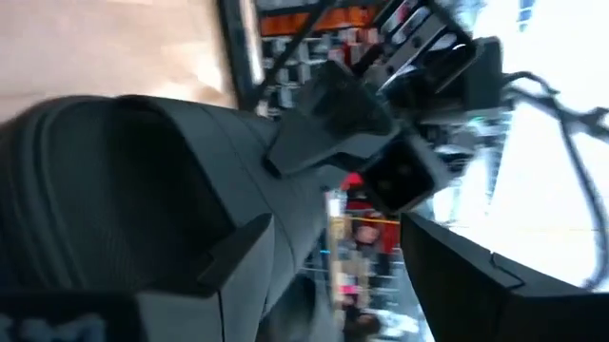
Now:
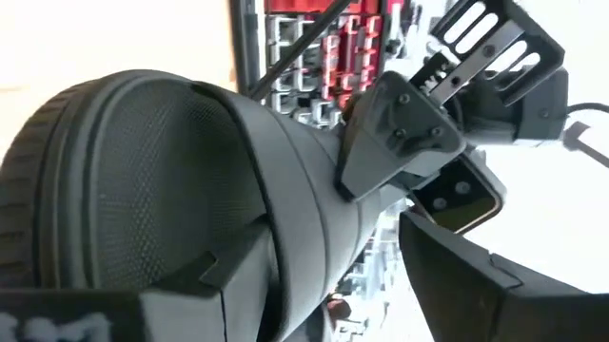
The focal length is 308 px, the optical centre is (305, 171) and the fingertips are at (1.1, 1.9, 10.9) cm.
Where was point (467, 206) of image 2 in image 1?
[409, 186]
